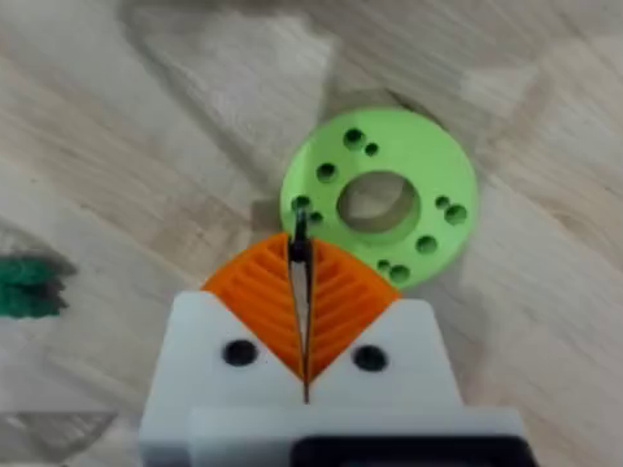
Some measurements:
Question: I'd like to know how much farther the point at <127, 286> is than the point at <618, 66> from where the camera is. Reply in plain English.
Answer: 1.9 inches, approximately.

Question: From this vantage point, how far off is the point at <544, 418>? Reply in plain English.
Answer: The camera is 11.4 inches from the point at <544, 418>.

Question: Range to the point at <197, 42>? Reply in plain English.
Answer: The depth is 8.2 inches.

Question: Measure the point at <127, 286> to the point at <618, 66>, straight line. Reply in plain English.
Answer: ~10.2 inches

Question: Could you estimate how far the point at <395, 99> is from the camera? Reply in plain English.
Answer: It's 8.5 inches away.

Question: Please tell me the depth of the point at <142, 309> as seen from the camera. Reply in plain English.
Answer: The depth is 10.4 inches.

